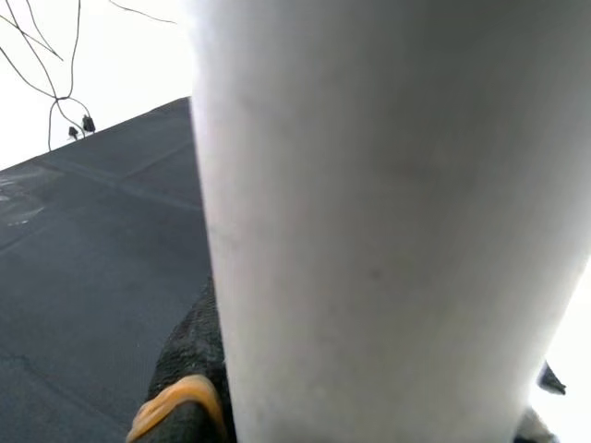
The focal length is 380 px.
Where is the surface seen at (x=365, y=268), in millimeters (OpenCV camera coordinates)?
(8, 6, 46)

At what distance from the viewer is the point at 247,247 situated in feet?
0.170

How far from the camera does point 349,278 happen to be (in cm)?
4.7

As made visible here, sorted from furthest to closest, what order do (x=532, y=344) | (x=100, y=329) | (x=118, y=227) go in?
(x=118, y=227), (x=100, y=329), (x=532, y=344)

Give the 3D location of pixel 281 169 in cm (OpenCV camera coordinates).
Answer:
(-0.2, -0.5, 4.4)

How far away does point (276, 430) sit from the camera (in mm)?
62

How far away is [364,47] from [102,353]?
0.275m

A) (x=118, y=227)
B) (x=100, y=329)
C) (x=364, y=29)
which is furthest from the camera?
(x=118, y=227)

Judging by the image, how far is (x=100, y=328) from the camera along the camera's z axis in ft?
0.872

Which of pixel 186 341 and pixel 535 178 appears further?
pixel 186 341

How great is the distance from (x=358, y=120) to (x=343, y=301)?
0.023 metres

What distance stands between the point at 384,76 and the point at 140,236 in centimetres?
35.3

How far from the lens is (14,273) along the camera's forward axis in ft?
1.021

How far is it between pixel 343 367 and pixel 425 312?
0.047ft

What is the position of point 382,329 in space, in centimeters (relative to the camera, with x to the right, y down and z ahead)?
(1.1, 1.5, 5.0)

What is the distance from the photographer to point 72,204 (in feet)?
1.313

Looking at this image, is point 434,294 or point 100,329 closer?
point 434,294

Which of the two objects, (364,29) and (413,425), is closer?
(364,29)

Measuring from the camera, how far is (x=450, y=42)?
3.5 cm

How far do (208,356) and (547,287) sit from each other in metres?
0.054

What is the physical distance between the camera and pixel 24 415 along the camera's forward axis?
0.215 m

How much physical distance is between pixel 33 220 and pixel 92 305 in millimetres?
158

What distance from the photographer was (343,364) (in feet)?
0.173
